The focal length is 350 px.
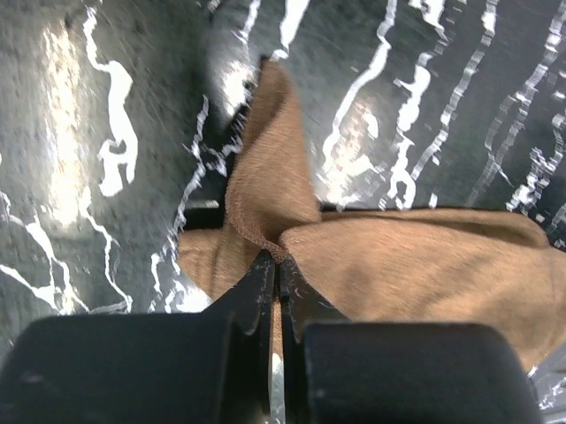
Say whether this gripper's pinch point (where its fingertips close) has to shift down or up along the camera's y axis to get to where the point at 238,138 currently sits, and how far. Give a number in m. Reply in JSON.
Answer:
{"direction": "up", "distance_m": 0.052}

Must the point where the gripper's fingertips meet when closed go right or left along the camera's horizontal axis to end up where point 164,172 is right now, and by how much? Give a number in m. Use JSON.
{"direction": "left", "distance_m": 0.049}

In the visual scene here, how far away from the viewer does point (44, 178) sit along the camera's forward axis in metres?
0.133

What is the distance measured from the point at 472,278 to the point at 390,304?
61mm

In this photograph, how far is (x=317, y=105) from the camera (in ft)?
0.492

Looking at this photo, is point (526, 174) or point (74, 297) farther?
point (526, 174)

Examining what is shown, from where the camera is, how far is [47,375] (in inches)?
1.19

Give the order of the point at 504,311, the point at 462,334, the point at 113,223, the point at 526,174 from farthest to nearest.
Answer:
the point at 504,311 > the point at 526,174 > the point at 113,223 > the point at 462,334

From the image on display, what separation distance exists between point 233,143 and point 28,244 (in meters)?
0.096

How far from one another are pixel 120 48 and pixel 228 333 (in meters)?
0.119

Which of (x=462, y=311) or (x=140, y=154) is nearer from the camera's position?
(x=140, y=154)

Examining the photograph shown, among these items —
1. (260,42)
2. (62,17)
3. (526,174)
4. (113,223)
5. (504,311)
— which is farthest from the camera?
(504,311)

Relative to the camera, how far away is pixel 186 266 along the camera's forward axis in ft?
0.559

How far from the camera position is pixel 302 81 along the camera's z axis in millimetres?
143

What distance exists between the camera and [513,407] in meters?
0.029

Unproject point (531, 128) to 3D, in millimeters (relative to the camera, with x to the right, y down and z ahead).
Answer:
(142, -50, 195)

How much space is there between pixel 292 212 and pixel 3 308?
140 millimetres

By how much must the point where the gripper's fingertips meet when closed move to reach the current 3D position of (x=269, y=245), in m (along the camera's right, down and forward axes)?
(-0.005, -0.006, 0.005)

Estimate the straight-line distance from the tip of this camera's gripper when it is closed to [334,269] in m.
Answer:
0.055

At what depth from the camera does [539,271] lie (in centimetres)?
24.4

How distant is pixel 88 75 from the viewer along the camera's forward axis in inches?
4.71

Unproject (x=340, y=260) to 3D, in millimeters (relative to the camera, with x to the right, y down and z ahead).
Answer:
(31, 25, 192)

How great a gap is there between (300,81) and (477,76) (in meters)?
0.091

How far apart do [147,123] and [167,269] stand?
0.242ft

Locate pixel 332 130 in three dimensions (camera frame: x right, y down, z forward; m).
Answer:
(0.022, -0.039, 0.159)

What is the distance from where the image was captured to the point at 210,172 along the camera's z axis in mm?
152

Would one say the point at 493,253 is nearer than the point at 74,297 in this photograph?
No
